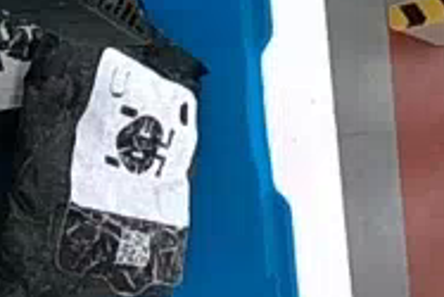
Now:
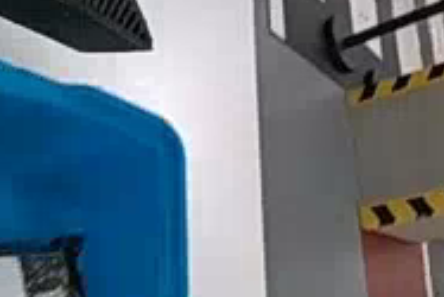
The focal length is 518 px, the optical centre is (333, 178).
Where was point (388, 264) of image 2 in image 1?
[415, 68]
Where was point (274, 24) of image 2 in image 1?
out of view
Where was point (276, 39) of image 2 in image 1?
out of view
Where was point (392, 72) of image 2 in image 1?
out of view
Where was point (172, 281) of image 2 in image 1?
[258, 12]
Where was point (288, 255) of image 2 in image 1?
hidden
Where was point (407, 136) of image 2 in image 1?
out of view
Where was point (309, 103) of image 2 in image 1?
out of view
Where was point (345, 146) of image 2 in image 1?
out of view
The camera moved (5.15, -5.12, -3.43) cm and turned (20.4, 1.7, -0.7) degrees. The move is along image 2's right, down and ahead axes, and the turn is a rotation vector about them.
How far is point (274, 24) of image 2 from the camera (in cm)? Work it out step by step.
Match in image 1: out of view, so can't triangulate
Estimated depth ≈ 221.6 cm
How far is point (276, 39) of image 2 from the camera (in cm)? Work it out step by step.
Match in image 1: out of view, so can't triangulate
Estimated depth ≈ 219.6 cm
